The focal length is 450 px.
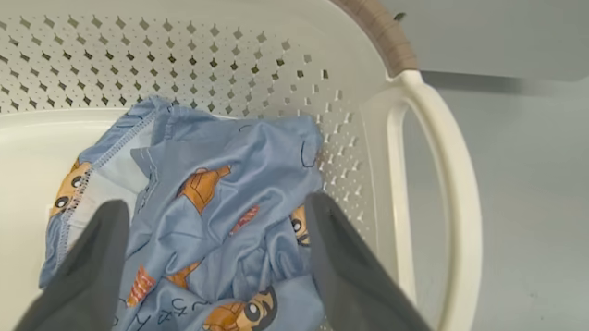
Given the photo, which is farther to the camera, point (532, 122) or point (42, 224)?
point (532, 122)

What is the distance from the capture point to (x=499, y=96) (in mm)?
420

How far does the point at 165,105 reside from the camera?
0.991 feet

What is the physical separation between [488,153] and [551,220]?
0.262 ft

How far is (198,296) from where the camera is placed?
254 millimetres

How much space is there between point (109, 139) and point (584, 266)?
0.40 m

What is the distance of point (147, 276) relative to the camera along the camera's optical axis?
0.24 metres

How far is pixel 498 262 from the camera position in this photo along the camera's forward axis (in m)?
0.39

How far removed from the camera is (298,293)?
0.24m

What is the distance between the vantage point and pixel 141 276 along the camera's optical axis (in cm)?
23.9

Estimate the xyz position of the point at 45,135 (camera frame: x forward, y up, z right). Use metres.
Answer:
(0.308, 0.022, -0.182)

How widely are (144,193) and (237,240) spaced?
0.249ft

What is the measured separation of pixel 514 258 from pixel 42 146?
1.248ft

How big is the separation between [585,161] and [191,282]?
37.0 cm

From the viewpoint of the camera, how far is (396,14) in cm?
32.2

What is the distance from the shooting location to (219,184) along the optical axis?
27.0cm

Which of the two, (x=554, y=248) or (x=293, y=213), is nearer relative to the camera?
(x=293, y=213)

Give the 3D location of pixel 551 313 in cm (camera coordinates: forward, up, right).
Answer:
(40.6, -12.0, 20.6)

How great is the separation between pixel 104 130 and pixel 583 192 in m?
0.41

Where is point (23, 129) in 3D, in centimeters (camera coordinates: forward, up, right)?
(30.4, 2.6, -19.8)

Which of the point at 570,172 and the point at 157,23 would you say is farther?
the point at 570,172
